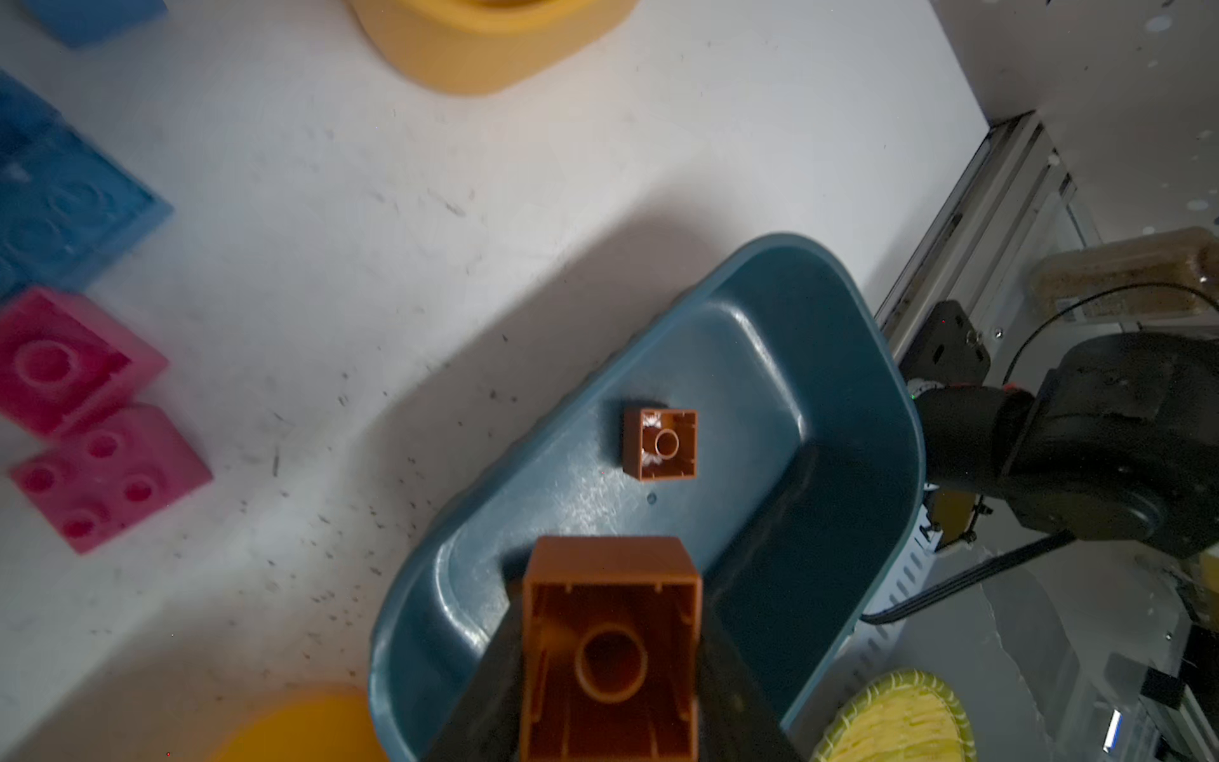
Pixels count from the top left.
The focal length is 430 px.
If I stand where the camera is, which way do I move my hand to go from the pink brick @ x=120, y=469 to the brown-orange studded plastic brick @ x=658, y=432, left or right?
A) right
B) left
A)
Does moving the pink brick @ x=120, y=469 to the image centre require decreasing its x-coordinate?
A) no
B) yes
A)
